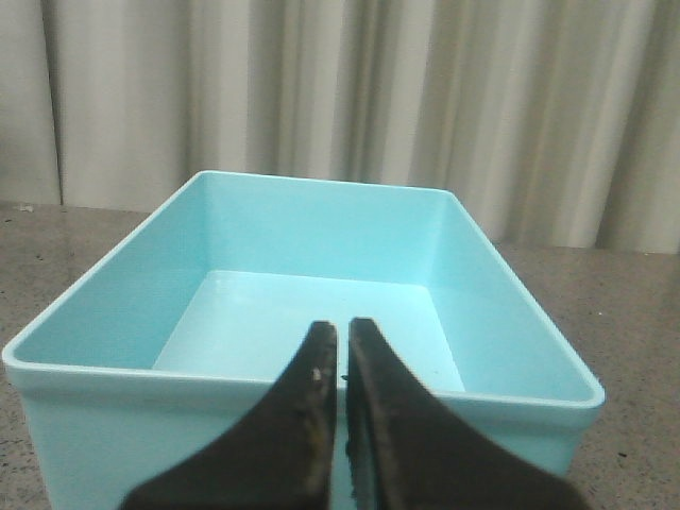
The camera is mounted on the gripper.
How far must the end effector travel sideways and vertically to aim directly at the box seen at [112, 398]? 8.9 centimetres left and 6.2 centimetres down
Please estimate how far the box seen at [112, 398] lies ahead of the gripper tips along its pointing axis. ~7.6 centimetres
